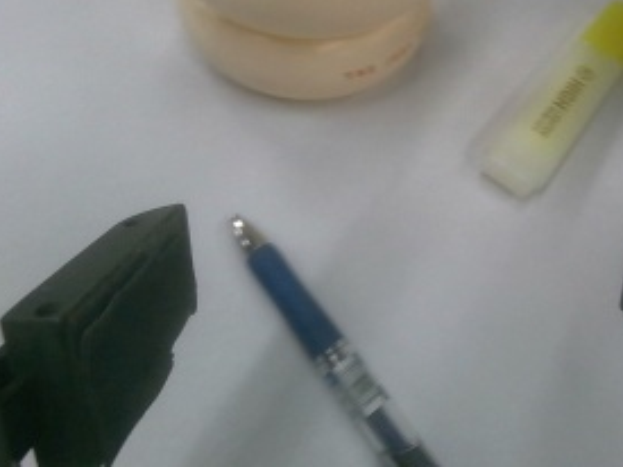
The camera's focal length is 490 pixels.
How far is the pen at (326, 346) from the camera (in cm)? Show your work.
Physical span: about 1.1 cm
Edge pixels: (311, 357), (343, 335)
Apparent span = sqrt((343 - 311)^2 + (357 - 335)^2) = 39 px
Depth = focal length * physical span / apparent span = 490 * 1.1 / 39 = 13.8 cm
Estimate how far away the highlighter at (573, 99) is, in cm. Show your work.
Physical span: about 2.4 cm
Edge pixels: (544, 79), (593, 113)
Apparent span = sqrt((593 - 544)^2 + (113 - 79)^2) = 60 px
Depth = focal length * physical span / apparent span = 490 * 2.4 / 60 = 19.6 cm
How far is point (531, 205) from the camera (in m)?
0.187
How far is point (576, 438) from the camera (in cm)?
14.9
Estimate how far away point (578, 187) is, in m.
0.193
